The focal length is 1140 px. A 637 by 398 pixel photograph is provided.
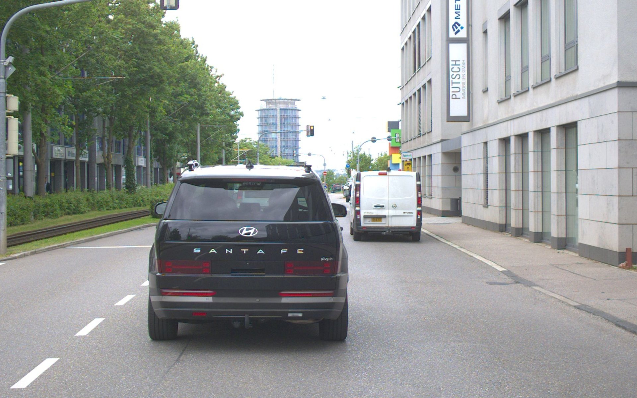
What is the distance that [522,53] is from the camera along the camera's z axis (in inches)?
1227

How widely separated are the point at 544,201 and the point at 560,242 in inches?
52.9

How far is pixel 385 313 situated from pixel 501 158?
21904 millimetres

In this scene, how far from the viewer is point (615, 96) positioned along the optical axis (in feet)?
69.7

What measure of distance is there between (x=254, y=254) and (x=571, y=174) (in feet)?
56.4

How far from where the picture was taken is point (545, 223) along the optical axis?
92.8ft

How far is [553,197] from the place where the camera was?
28257 millimetres

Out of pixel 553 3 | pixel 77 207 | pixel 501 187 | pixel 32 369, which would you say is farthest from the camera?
pixel 77 207

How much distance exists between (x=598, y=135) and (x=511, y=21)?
11.6m

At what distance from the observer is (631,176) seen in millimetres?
20337

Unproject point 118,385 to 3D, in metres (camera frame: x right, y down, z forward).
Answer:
(-1.52, 1.46, 8.74)

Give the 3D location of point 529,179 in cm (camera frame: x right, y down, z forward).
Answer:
(579, -42, 3095)

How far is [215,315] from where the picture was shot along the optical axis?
9.61 m

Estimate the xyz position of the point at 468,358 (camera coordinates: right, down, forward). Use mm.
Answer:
(1372, 1470, 10261)

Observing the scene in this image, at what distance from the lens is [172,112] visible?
253 feet

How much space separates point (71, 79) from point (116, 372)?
40.9 meters

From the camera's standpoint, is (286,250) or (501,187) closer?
(286,250)

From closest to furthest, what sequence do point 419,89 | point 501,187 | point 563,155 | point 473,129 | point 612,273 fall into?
point 612,273
point 563,155
point 501,187
point 473,129
point 419,89

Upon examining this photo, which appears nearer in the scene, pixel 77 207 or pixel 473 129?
pixel 473 129

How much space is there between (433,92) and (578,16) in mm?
32225

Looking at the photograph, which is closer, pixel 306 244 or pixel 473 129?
pixel 306 244

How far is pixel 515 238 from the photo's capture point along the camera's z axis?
30.7 m

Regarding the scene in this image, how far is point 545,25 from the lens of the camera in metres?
28.2
